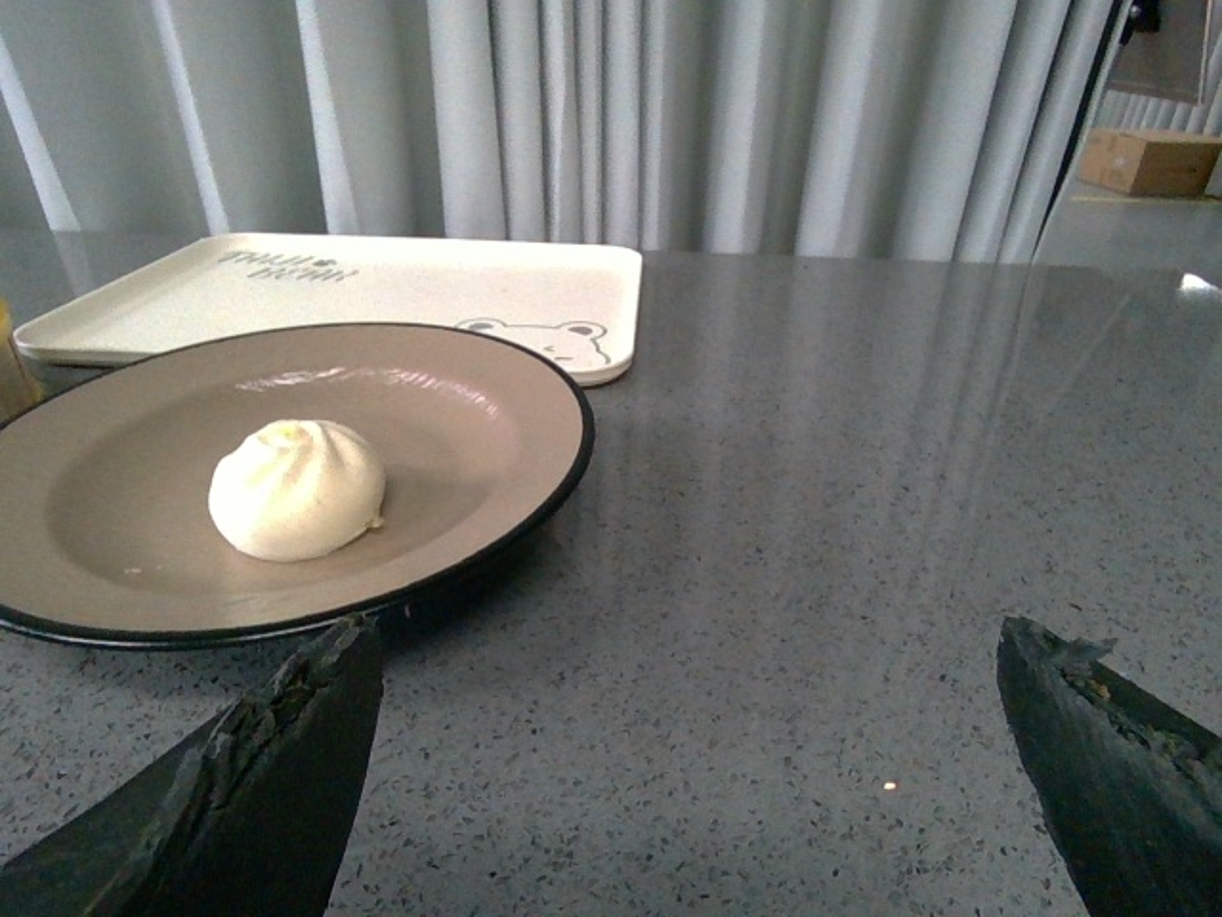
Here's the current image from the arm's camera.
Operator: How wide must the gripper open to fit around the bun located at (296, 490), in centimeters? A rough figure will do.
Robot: Something like 6 centimeters.
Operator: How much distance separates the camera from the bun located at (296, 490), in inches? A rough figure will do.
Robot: About 10 inches from the camera.
